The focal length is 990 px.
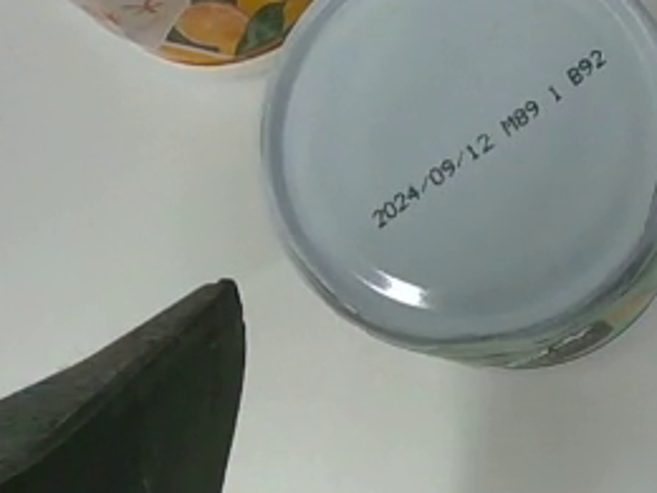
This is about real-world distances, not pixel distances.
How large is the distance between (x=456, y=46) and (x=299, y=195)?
0.032 meters

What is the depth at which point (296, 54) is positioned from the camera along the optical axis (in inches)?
6.07

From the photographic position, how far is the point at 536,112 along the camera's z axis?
14.1 centimetres

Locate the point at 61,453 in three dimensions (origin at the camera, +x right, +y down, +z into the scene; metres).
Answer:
(-0.023, 0.018, 0.094)

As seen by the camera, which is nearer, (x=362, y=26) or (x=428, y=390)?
(x=362, y=26)

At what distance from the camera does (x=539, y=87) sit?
0.464 ft

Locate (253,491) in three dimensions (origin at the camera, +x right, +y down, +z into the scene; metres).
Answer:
(-0.015, 0.052, 0.216)

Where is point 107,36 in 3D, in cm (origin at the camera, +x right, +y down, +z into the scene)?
(-5.2, -5.1, 24.8)

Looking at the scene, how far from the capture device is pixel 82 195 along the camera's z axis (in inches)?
9.54

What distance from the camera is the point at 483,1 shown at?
0.146 metres

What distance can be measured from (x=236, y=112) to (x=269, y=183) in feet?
0.283

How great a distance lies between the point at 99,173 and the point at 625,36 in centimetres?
14.2

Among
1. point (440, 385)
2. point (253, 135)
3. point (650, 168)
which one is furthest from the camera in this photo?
point (253, 135)

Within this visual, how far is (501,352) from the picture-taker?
14.8 centimetres

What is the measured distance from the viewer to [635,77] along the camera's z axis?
136 millimetres

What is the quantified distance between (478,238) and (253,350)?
0.304 feet

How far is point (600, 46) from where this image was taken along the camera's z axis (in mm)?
139

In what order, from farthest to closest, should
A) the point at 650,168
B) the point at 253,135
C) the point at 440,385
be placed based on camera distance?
the point at 253,135 → the point at 440,385 → the point at 650,168

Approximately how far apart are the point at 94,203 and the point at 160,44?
0.043 metres

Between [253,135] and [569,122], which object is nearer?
[569,122]

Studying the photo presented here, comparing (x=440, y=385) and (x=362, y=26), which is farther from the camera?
(x=440, y=385)

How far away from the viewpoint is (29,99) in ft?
0.824

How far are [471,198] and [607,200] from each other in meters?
0.020
